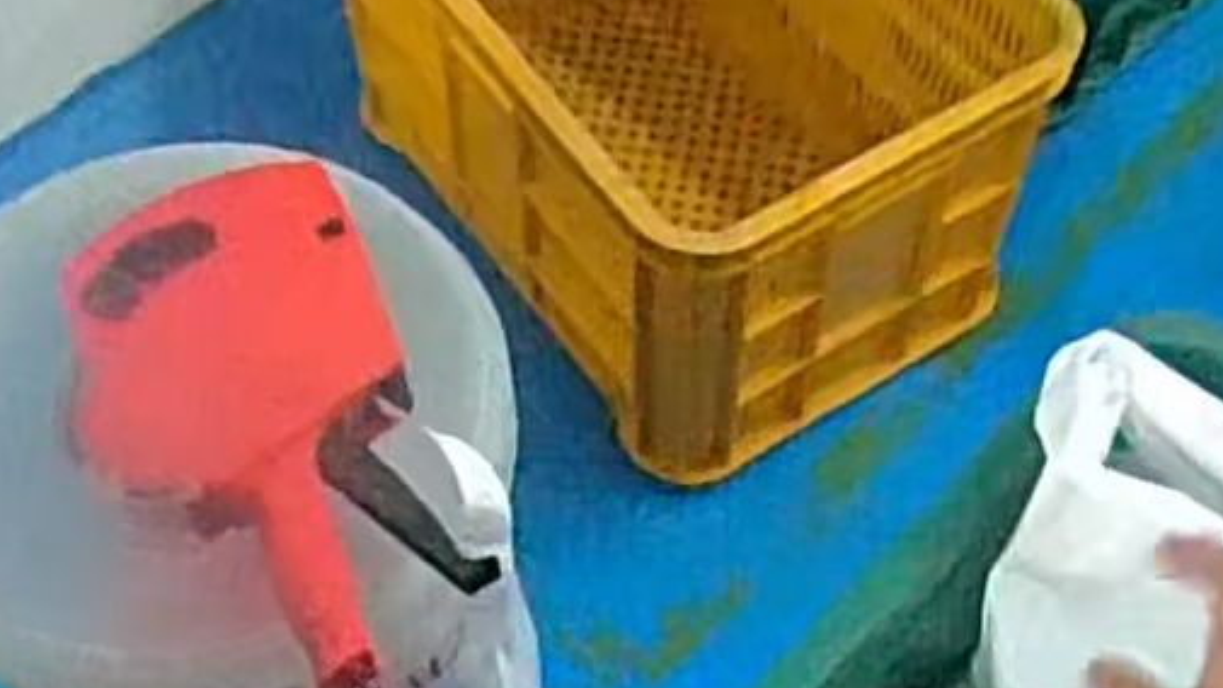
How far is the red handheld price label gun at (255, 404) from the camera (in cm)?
65.4
